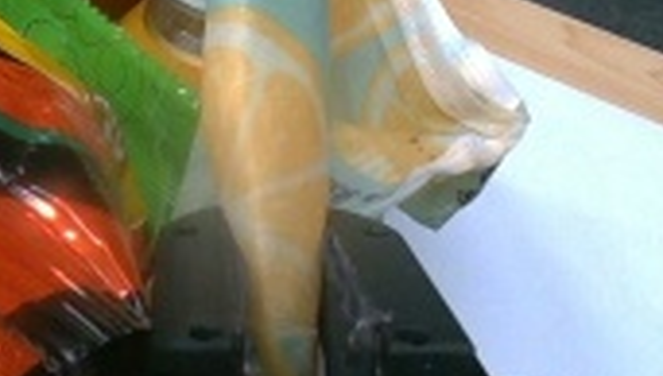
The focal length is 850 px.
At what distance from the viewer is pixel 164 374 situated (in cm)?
7.5

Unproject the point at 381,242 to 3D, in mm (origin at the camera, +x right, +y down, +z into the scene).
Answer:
(5, 6, 99)

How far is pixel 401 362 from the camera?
2.99 inches

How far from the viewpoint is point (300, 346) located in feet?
0.31

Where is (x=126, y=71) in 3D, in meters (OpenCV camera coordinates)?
(-0.037, -0.021, 0.151)

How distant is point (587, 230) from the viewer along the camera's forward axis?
1.171ft

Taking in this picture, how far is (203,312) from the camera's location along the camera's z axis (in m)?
0.08

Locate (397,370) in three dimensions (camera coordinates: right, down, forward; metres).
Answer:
(0.006, 0.016, 0.076)

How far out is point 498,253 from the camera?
34.0 centimetres

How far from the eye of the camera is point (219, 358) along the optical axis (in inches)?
2.95

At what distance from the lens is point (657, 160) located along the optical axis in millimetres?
392

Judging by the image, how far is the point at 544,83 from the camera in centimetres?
42.0
